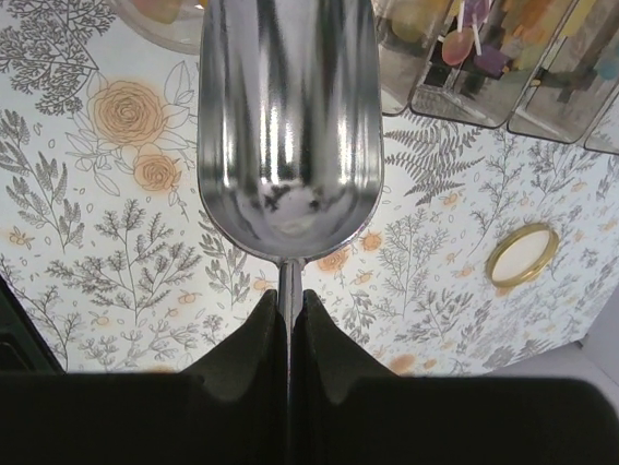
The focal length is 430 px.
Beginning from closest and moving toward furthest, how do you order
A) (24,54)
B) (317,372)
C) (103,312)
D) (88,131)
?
1. (317,372)
2. (24,54)
3. (88,131)
4. (103,312)

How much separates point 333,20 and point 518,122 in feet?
0.975

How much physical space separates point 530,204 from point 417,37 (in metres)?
0.240

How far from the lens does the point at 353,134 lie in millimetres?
129

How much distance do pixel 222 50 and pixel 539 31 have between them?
0.277 m

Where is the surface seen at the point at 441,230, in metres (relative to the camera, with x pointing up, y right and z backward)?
(0.001, 0.126, -0.414)

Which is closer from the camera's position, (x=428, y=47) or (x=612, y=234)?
(x=428, y=47)

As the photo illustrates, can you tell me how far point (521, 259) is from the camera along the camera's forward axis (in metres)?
0.492

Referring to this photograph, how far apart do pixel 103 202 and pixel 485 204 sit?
1.090ft

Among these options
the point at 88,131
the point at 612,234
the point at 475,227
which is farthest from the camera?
the point at 612,234

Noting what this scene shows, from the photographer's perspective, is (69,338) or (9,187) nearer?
(9,187)

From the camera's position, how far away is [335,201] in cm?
12.9

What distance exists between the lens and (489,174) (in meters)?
0.390

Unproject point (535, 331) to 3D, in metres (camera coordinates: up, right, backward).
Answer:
(-0.145, 0.331, -0.632)

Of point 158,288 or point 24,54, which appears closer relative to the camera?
point 24,54

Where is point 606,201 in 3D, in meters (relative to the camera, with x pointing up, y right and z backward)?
(0.035, 0.331, -0.486)

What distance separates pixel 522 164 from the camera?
398mm

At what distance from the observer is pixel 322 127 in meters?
0.125

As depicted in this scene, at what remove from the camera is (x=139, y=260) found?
310 millimetres

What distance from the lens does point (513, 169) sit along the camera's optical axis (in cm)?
39.8

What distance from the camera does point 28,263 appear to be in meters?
0.280

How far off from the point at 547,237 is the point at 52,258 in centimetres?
48.2

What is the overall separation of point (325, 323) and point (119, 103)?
0.655 ft
